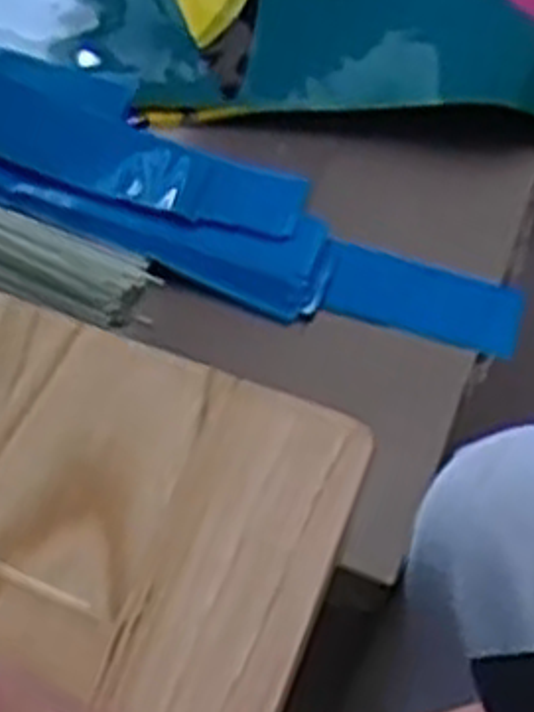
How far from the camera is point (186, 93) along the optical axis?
62.8 centimetres

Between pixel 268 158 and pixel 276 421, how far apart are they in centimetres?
20.7

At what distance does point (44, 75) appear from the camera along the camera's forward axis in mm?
619

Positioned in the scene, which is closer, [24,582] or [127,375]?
[24,582]

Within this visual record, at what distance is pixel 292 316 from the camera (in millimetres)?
566

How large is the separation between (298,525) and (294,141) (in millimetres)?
250

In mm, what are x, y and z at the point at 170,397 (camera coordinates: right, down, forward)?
(-35, 15, 474)

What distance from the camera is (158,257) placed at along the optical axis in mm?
567

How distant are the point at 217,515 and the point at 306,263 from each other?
6.65 inches

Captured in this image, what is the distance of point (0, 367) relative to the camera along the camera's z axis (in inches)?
18.71

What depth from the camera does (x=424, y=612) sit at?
0.490m

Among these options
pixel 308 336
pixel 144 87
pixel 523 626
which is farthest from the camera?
pixel 144 87

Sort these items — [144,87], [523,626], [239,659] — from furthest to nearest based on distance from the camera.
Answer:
[144,87]
[523,626]
[239,659]

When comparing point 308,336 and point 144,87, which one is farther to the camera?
point 144,87

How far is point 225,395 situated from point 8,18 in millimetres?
279

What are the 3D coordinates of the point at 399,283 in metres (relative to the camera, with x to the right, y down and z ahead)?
(0.058, -0.032, 0.585)

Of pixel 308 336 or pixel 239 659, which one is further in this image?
pixel 308 336

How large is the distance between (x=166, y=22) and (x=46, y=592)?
0.345 m

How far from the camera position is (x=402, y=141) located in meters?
0.636

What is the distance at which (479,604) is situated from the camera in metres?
0.468

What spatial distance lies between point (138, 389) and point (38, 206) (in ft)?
0.458

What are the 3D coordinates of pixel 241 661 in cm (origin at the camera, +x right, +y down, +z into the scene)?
(-0.8, 9.8, 41.3)

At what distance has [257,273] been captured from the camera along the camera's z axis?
0.574m
